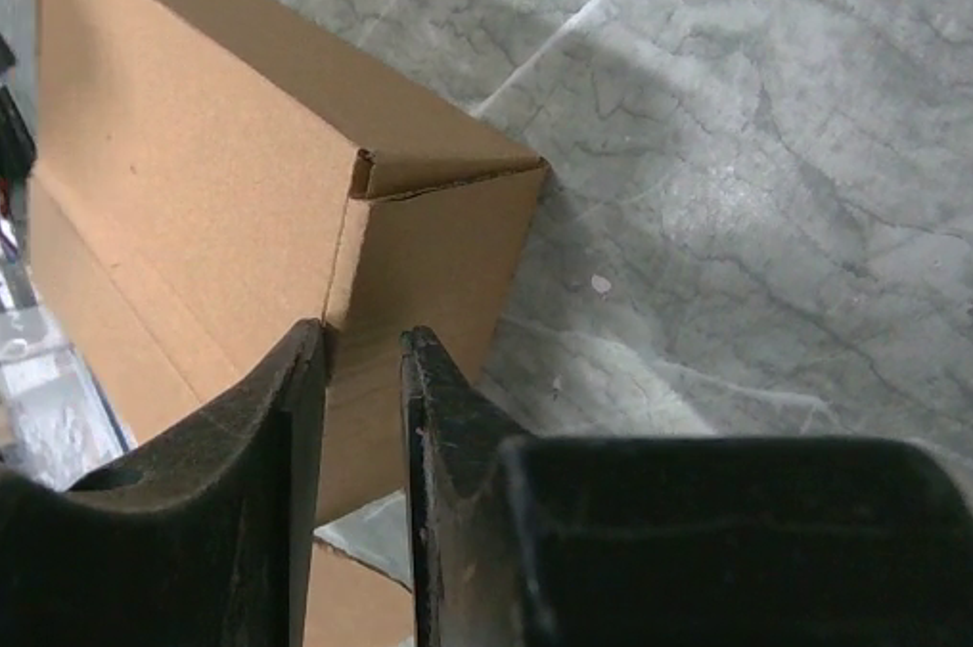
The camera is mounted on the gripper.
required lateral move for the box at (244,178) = left
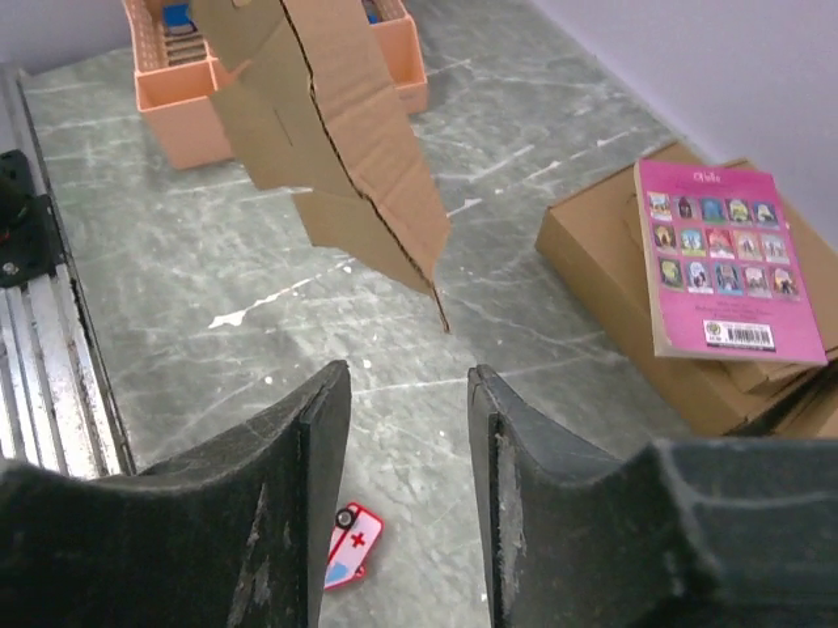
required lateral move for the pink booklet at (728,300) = right
